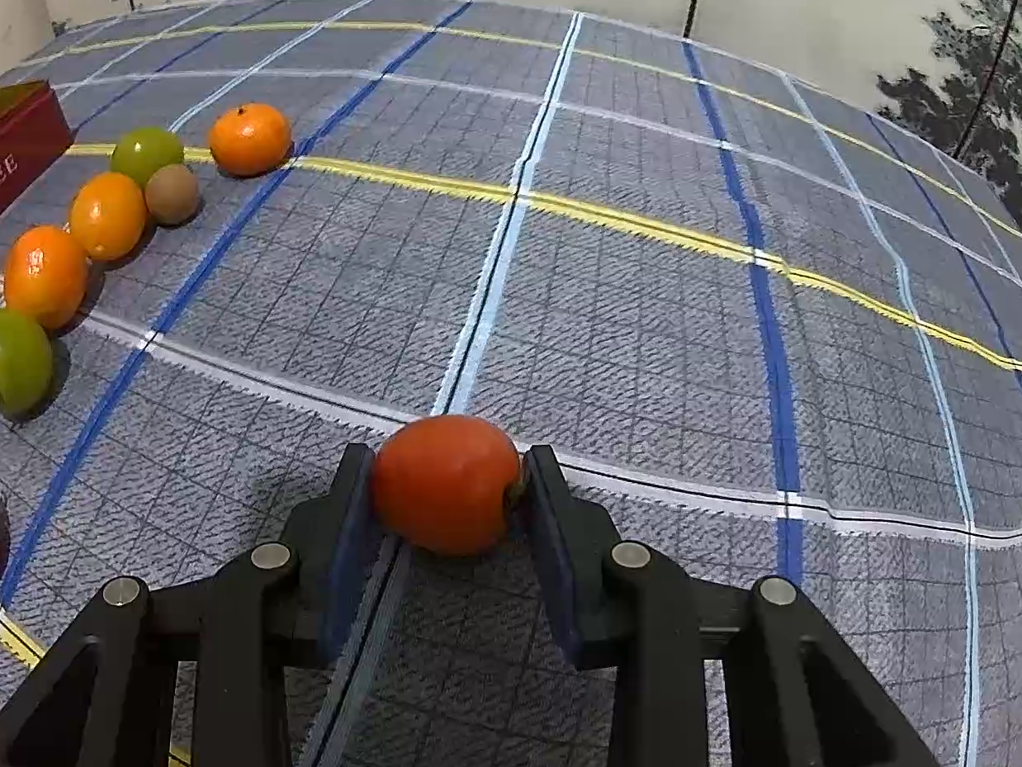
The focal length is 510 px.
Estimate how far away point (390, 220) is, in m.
0.193
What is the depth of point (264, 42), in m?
0.350
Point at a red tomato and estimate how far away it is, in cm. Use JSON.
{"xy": [446, 484], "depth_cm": 9.8}
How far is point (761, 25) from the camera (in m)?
0.553
